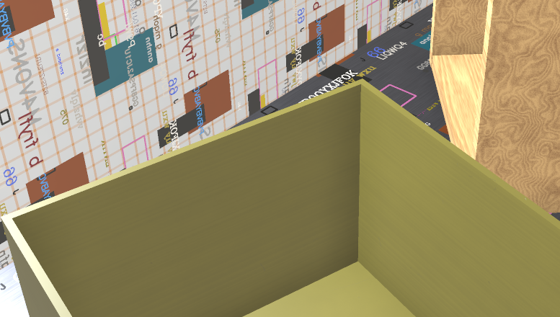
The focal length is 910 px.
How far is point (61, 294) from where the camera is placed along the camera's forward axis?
57.9 cm

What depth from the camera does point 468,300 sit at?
61.0 cm

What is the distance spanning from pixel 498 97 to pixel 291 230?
192 millimetres

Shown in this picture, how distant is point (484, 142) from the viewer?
0.729 metres

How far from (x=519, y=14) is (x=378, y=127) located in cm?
13.7

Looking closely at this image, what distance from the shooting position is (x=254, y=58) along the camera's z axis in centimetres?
132.7

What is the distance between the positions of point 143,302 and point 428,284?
200mm

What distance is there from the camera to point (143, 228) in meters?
0.588

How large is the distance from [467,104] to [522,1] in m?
0.236

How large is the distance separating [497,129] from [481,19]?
0.245 metres

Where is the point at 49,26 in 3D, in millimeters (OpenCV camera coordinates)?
(-261, -150, 1033)

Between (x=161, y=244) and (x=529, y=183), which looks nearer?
(x=161, y=244)

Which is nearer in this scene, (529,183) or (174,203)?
(174,203)

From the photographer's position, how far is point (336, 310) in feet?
2.260

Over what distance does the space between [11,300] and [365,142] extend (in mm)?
304

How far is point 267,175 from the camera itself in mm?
626

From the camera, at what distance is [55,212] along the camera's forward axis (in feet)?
1.784

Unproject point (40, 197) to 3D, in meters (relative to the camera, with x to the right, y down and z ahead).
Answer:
(-0.295, 0.048, 1.124)

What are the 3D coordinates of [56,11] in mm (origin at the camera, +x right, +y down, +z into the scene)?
(-253, -167, 1032)

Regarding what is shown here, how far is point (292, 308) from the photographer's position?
692 mm
